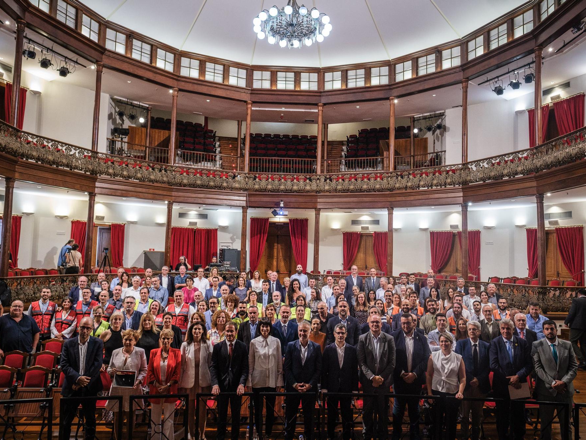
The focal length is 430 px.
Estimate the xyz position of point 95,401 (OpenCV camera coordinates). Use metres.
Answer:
(-2.04, 1.88, 4.49)

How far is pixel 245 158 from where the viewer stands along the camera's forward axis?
49.5 ft

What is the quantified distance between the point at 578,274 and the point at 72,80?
16702 millimetres

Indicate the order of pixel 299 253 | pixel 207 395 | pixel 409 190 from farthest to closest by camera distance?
pixel 299 253
pixel 409 190
pixel 207 395

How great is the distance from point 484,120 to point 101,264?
45.7 ft

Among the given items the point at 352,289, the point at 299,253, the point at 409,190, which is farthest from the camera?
the point at 299,253

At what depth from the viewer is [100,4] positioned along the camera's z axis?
42.1 ft

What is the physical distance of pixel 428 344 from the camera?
495 cm

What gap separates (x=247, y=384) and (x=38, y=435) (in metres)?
2.53

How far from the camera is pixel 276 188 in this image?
48.8 ft

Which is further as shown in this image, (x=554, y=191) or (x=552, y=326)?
(x=554, y=191)

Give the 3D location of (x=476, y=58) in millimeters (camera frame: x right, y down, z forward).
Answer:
(5535, -4863, 12784)

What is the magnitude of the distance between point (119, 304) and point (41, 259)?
8369 millimetres

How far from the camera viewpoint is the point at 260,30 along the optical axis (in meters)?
10.7

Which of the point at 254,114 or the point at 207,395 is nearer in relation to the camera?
the point at 207,395

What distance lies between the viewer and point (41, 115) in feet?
44.6

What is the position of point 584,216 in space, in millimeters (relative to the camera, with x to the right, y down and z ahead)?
(8397, -105, 12089)

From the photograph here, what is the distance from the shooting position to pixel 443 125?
15977mm

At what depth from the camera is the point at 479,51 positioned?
13004 mm

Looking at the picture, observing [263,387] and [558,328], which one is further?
[558,328]

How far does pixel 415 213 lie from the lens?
52.7ft

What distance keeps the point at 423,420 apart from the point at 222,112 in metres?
14.6

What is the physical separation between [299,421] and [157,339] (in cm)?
215
